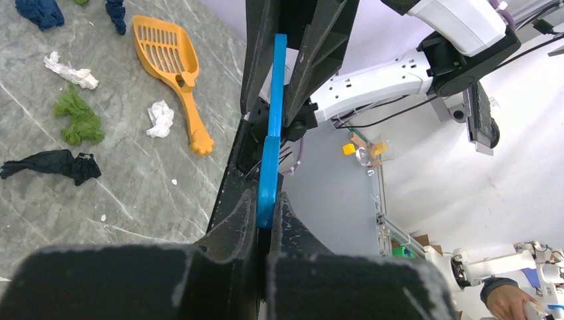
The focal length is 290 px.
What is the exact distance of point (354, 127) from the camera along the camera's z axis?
0.933 meters

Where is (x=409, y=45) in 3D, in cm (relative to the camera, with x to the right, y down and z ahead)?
(31.1, -28.1, 69.2)

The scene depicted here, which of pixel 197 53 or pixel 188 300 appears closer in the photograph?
pixel 188 300

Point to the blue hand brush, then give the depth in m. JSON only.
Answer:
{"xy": [269, 153], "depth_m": 0.134}

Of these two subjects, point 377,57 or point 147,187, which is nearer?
point 147,187

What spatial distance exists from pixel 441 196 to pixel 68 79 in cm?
118.7

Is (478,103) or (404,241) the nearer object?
(478,103)

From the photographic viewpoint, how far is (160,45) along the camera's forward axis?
0.490m

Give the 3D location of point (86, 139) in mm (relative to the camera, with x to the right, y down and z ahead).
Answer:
(-241, -28, 351)

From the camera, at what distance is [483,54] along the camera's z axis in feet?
1.313

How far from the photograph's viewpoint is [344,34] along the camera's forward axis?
0.201m

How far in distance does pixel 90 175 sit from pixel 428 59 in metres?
0.506

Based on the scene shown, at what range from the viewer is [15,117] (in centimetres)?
31.3

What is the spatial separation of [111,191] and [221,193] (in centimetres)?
16.4

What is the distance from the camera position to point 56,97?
35.1 cm

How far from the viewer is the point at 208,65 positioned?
0.572m

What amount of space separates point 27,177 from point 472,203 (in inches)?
50.75

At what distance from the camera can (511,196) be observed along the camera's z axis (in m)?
1.032
